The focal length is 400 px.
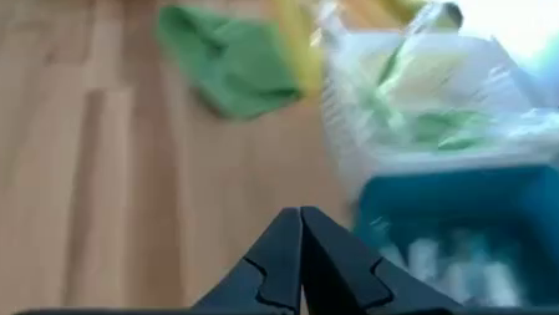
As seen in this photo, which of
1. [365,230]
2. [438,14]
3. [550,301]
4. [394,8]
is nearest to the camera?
[365,230]

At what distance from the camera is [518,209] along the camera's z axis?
370 millimetres

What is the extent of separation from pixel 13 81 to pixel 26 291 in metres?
0.222

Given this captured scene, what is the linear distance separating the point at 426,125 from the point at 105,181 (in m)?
0.285

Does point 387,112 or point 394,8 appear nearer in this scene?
point 387,112

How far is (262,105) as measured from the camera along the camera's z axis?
0.419 metres

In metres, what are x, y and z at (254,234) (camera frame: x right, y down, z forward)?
(-0.021, 0.063, 0.333)

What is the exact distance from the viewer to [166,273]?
30.2 centimetres

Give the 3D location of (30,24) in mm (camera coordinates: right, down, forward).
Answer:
(-282, -151, 441)

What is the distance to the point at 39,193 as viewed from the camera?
0.323 m

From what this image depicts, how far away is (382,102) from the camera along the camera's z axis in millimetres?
365

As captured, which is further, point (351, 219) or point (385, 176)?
point (351, 219)

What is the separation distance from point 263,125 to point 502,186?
22.2 centimetres

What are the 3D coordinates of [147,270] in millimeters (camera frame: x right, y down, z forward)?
(-100, 85, 301)

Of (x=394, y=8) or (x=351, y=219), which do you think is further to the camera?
(x=394, y=8)

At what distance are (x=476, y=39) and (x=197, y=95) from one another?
0.289 metres

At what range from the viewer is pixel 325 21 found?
0.355 m

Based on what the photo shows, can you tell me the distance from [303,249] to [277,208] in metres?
0.269

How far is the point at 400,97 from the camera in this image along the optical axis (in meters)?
0.395

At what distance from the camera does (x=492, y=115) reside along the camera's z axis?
349 mm

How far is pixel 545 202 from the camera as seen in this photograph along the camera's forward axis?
35.3 centimetres

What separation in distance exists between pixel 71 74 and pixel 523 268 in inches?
18.24

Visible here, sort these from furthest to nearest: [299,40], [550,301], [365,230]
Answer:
1. [299,40]
2. [550,301]
3. [365,230]
